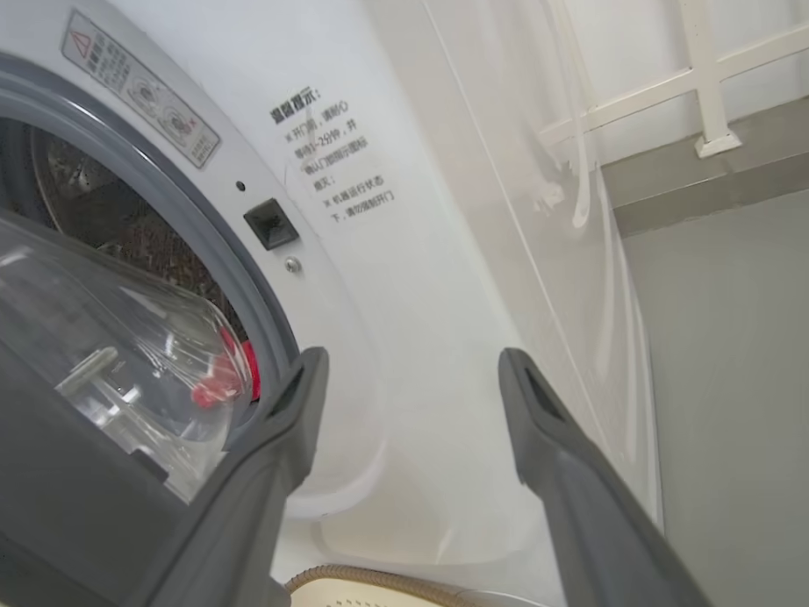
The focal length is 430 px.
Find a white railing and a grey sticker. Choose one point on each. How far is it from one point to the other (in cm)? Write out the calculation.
White railing: at (709, 70), depth: about 82.2 cm
Grey sticker: at (93, 51), depth: about 18.7 cm
Difference in the image plane: about 84.9 cm
Depth difference = 82.2 - 18.7 = 63.5 cm
Distance = sqrt(difference in the image plane^2 + depth difference^2) = sqrt(84.9^2 + 63.5^2) = 106.0 cm
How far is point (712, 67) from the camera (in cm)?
82.1
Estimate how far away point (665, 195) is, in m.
0.863
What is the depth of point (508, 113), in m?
0.223
